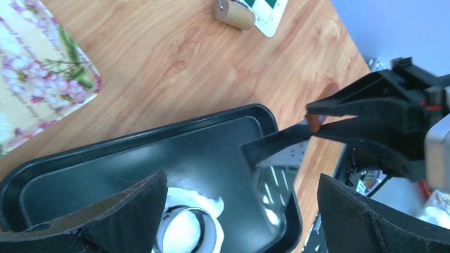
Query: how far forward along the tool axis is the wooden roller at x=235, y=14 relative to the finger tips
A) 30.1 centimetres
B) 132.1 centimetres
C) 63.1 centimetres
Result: A
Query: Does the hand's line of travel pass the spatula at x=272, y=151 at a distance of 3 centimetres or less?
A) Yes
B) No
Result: B
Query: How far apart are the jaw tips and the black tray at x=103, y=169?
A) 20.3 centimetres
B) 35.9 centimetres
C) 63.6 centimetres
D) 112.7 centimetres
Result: A
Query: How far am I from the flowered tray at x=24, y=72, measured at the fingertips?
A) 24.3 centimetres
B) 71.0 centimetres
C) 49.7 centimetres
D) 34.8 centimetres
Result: A
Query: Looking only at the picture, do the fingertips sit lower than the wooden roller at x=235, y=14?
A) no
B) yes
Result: B
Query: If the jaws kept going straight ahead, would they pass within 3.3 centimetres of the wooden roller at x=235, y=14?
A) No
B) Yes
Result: A
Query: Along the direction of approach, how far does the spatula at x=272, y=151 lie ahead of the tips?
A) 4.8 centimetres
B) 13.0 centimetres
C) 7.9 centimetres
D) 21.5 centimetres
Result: C
